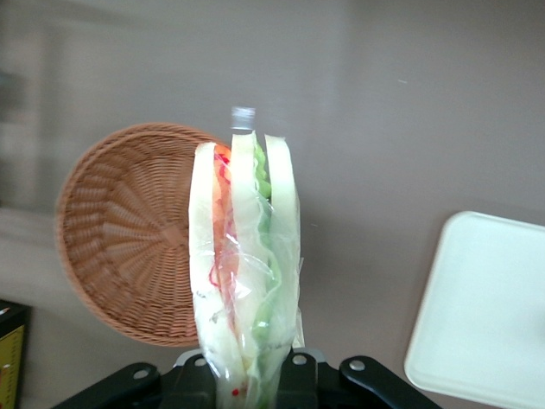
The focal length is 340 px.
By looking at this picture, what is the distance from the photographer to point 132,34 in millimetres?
459

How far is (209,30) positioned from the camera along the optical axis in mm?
451

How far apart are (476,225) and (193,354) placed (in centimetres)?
45.4

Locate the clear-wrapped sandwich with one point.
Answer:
(245, 266)

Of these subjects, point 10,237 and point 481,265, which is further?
point 10,237

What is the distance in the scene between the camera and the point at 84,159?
0.423 meters

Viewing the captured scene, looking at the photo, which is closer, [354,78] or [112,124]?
[354,78]

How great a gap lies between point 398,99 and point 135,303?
1.513 ft

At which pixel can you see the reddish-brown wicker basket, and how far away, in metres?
[126, 248], 0.481 metres

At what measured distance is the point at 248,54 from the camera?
0.451 metres

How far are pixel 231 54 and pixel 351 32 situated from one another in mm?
161

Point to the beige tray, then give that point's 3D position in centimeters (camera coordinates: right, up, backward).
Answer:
(489, 318), at (30.8, -16.2, -46.6)

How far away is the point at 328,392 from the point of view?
10.3cm

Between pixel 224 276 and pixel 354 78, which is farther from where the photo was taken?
pixel 354 78

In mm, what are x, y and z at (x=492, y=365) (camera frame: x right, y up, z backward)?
(318, -232, -474)

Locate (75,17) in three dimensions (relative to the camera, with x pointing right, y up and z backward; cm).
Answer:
(-26.9, 25.4, -46.2)

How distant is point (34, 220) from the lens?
503 millimetres

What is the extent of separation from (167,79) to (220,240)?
15.65 inches

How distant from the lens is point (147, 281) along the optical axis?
0.484 meters

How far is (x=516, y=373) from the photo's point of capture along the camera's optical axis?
1.550 ft
